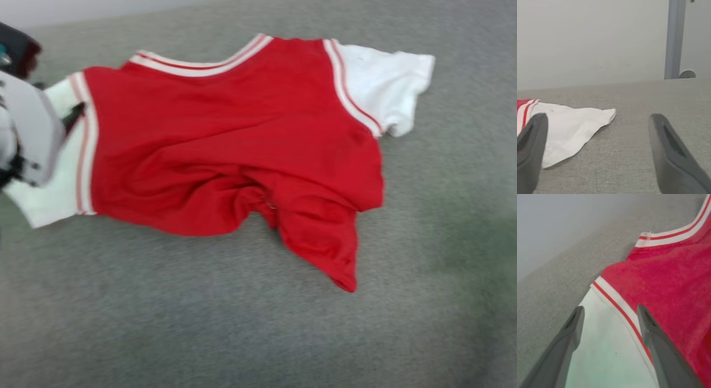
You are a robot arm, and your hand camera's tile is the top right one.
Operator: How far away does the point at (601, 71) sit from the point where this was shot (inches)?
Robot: 23.7 in
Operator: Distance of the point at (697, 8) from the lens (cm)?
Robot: 54.7 cm
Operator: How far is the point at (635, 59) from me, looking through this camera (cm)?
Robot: 59.5 cm
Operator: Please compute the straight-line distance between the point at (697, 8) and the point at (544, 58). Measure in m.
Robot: 0.352 m
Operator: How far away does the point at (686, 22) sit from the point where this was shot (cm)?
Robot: 56.2 cm
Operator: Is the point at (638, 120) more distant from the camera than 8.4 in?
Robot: Yes
